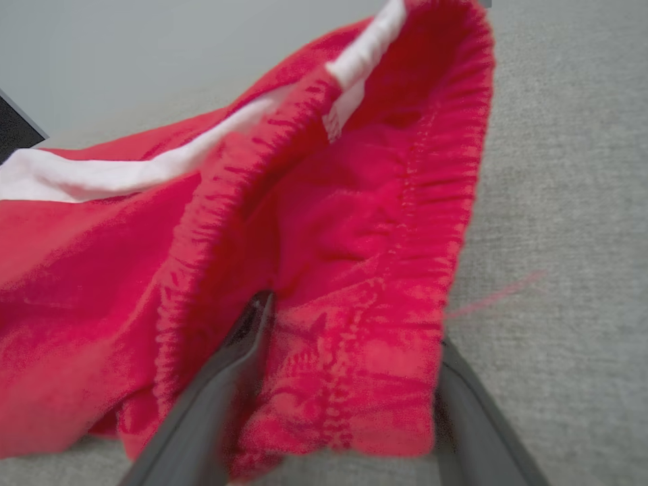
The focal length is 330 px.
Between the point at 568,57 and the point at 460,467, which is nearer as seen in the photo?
the point at 460,467

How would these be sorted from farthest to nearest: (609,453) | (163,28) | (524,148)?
1. (163,28)
2. (524,148)
3. (609,453)

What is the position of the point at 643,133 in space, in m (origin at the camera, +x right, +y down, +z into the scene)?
(0.102, -0.035, 0.102)

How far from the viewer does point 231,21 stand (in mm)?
511

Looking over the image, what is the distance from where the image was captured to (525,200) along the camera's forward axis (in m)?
0.100

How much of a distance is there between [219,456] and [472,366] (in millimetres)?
58

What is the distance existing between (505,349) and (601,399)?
20 millimetres

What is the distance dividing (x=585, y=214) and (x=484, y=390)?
0.198 ft

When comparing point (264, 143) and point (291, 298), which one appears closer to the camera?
point (264, 143)

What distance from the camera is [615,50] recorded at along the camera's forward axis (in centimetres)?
13.4

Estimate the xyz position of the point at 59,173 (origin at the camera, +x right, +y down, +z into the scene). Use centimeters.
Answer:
(-13.8, -3.6, 17.2)

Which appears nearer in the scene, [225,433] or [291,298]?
[225,433]

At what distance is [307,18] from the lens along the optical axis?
48.5cm

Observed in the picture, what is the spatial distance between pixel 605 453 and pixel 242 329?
0.266 feet

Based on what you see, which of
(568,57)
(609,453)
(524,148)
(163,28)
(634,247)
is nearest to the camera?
(609,453)

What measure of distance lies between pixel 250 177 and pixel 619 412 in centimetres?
9.1

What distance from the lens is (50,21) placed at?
57.0cm

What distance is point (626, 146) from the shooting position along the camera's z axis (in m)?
0.101

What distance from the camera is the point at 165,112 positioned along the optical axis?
0.283m

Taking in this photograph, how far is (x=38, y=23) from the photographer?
578 millimetres

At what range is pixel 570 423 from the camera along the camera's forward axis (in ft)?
0.217

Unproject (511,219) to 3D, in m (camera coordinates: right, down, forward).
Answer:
(0.056, -0.007, 0.098)
